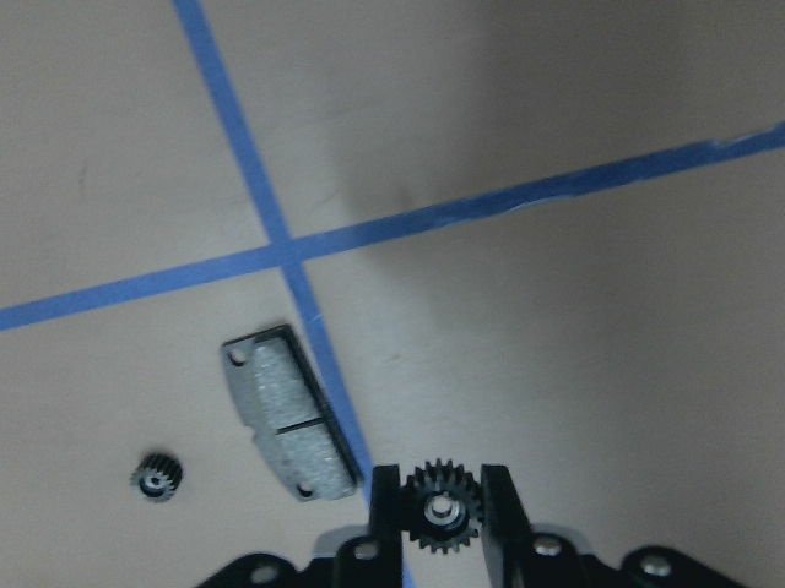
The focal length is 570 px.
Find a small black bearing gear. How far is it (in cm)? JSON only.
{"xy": [443, 507], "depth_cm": 13.8}
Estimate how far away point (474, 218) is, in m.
0.233
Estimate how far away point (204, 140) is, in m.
0.227
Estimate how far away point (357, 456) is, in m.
0.273
